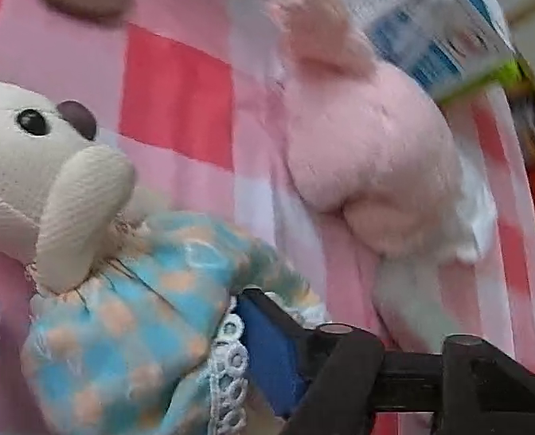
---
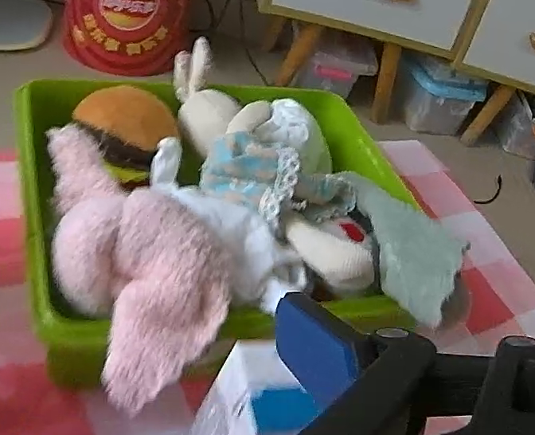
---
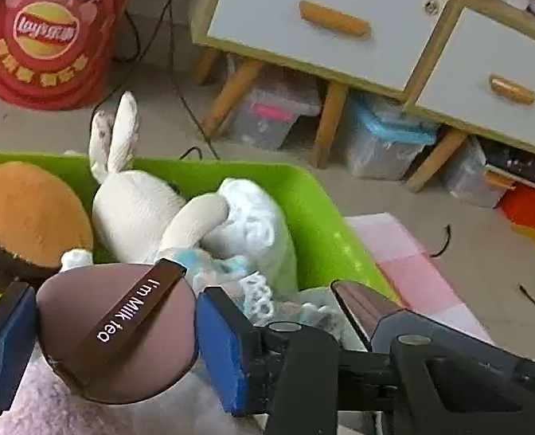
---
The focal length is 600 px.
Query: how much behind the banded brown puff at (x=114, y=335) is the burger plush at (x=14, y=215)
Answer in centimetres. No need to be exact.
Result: 9
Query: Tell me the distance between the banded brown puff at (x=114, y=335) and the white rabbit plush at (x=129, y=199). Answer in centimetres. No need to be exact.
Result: 13
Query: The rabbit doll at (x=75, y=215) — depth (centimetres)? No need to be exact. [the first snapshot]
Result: 13
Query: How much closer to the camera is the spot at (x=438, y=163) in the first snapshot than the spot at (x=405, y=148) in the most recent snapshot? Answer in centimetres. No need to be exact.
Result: 88
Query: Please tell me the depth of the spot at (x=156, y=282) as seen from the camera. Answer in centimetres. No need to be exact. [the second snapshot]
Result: 25
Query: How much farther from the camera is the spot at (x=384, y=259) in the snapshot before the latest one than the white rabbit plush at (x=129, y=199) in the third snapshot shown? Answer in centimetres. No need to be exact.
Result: 5
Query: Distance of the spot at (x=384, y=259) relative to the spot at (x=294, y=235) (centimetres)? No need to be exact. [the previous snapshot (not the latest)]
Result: 5
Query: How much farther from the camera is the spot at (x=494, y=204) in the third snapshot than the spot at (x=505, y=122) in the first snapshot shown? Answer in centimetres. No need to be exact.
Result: 73
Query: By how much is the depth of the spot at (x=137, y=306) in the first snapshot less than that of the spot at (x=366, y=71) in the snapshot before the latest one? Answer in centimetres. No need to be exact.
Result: 99
